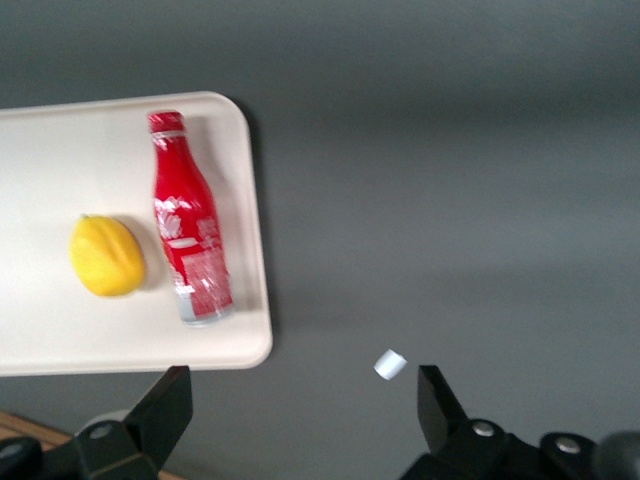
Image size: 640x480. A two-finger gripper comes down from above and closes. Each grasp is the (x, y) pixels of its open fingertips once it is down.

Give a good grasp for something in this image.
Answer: [[68, 250], [149, 227]]

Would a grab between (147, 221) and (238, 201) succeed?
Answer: Yes

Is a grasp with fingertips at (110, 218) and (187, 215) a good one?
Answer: No

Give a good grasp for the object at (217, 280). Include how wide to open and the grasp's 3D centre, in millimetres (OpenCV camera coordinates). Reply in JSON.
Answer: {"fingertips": [[157, 234], [234, 222]], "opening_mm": 73, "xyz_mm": [-117, -10, 349]}

